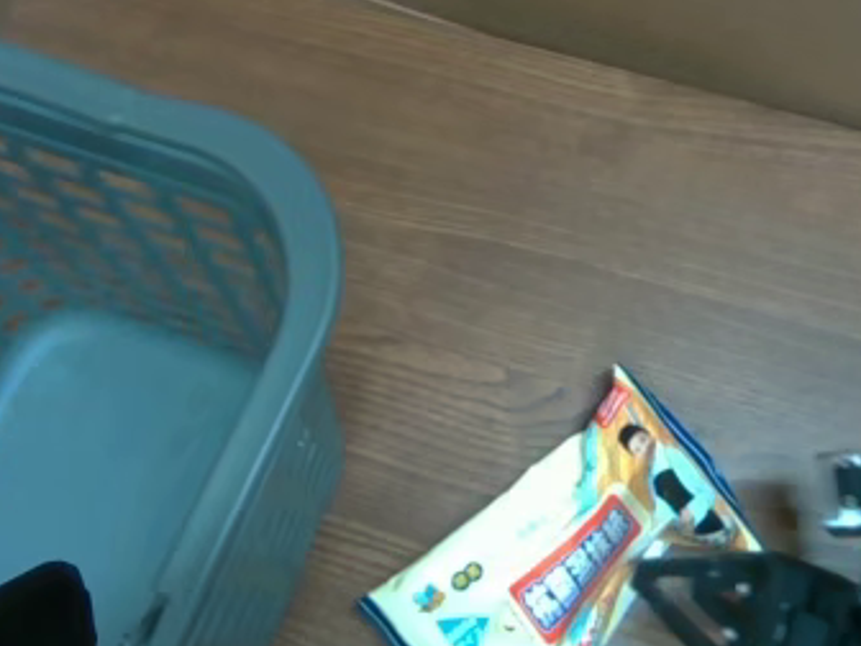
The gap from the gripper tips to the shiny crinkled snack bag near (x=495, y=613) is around 15.9 in.
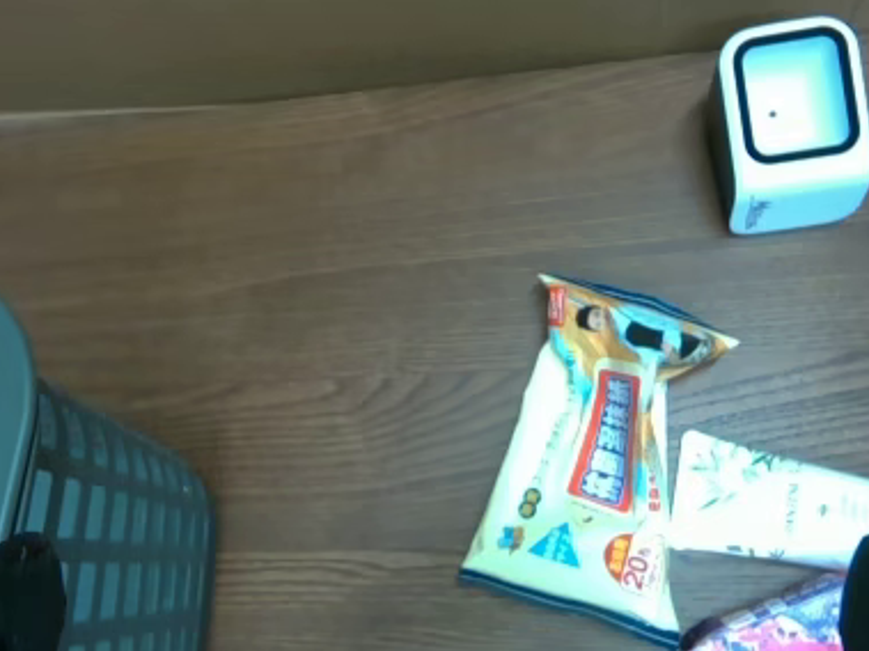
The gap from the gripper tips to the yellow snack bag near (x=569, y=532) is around 15.4 in.
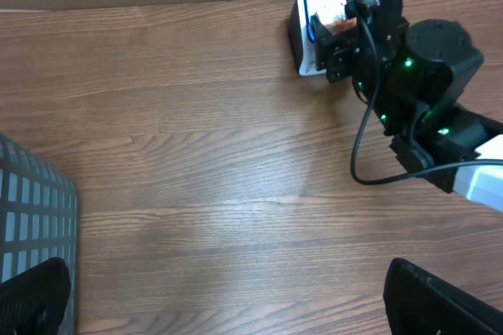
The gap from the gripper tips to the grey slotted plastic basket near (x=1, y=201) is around 9.8 in.
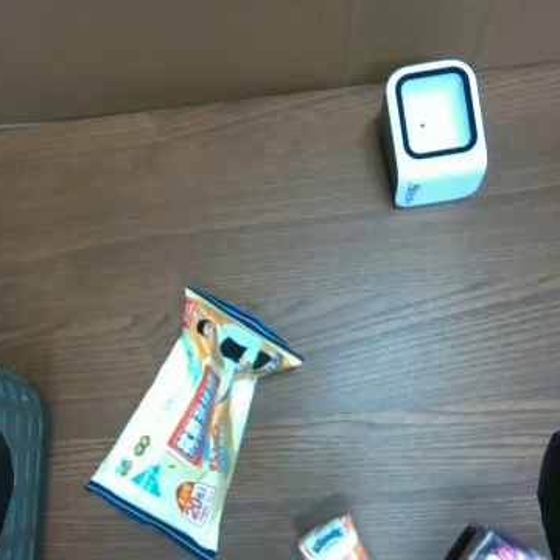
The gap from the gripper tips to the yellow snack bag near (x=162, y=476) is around 16.0 in.
